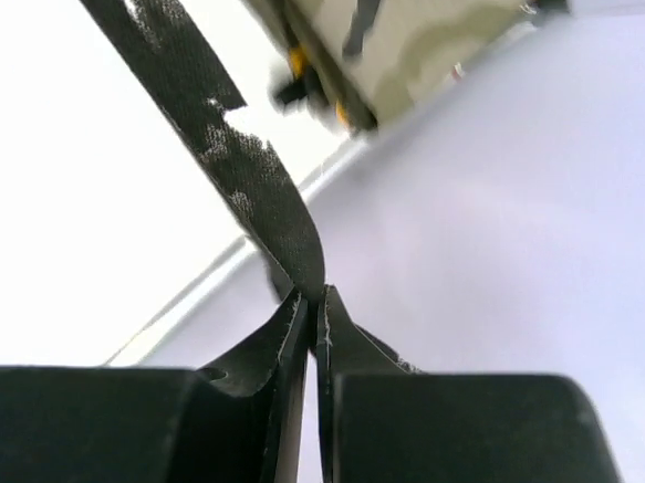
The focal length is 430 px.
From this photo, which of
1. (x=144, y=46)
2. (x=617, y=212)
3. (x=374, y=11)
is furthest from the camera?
(x=374, y=11)

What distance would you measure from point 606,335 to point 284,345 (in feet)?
0.554

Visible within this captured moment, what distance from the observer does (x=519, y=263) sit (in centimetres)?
23.9

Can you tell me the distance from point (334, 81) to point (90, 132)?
151 millimetres

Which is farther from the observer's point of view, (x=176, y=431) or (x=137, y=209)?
(x=137, y=209)

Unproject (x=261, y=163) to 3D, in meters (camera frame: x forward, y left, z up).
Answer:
(0.113, 0.016, 0.020)

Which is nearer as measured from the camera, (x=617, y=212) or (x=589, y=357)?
(x=589, y=357)

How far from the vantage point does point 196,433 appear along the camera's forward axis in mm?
31

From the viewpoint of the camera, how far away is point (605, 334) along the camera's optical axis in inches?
7.49

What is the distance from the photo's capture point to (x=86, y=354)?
0.302 meters

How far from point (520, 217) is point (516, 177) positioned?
3.9 cm

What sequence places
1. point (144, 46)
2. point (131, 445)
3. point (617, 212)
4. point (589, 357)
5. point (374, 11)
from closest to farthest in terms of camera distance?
1. point (131, 445)
2. point (144, 46)
3. point (589, 357)
4. point (617, 212)
5. point (374, 11)

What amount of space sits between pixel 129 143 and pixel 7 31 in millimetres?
77

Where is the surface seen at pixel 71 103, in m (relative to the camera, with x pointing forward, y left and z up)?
(0.248, 0.143, 0.078)

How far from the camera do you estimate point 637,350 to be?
0.588ft

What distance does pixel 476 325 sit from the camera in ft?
0.744

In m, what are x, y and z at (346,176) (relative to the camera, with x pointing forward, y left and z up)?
(0.364, -0.021, 0.055)

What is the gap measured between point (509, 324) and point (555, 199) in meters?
0.091

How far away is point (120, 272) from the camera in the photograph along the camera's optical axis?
29.3 centimetres

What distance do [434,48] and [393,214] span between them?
12.3 centimetres

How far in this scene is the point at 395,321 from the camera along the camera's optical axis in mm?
255

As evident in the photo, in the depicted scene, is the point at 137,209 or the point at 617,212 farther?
the point at 137,209

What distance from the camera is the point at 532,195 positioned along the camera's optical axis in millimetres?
269
